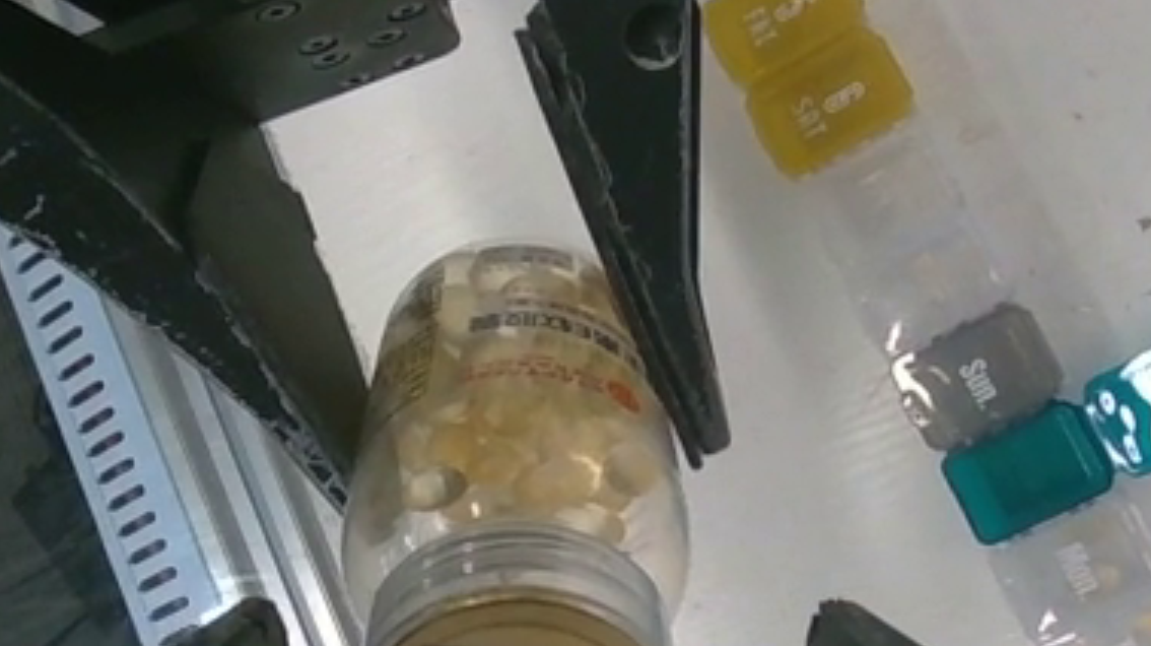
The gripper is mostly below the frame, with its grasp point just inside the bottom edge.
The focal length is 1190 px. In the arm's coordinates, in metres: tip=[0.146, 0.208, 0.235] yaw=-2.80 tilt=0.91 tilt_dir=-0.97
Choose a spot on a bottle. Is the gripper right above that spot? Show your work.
Bottle: at (513, 540)
Where the gripper would land: (550, 621)
Offset right in the picture ≈ -0.002 m
Offset up in the picture ≈ 0.010 m
Picture right, in the arm's axes = (cos(yaw), sin(yaw)) = (cos(-2.80), sin(-2.80)) = (-0.942, -0.335)
Picture up, in the arm's axes = (-sin(yaw), cos(yaw)) = (0.335, -0.942)
Move = offset right × picture right + offset up × picture up = -0.002 × (-0.942, -0.335) + 0.010 × (0.335, -0.942) = (0.005, -0.009) m
Goal = tip + move = (0.146, 0.208) + (0.005, -0.009) = (0.151, 0.199) m
Distance to move = √(0.005² + (-0.009)²) = 0.010 m
Lined up (within 0.02 m)? 0.010 < 0.02, so yes
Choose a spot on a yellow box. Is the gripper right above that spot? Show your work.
Yellow box: at (796, 1)
Where the gripper would land: (550, 621)
Offset right in the picture ≈ 0.006 m
Offset up in the picture ≈ 0.149 m
Picture right, in the arm's axes = (cos(yaw), sin(yaw)) = (cos(-2.80), sin(-2.80)) = (-0.942, -0.335)
Picture up, in the arm's axes = (-sin(yaw), cos(yaw)) = (0.335, -0.942)
Move = offset right × picture right + offset up × picture up = 0.006 × (-0.942, -0.335) + 0.149 × (0.335, -0.942) = (0.044, -0.142) m
Goal = tip + move = (0.146, 0.208) + (0.044, -0.142) = (0.190, 0.066) m
Distance to move = √(0.044² + (-0.142)²) = 0.149 m
Lined up (within 0.02 m)? 0.149 ≥ 0.02, so no
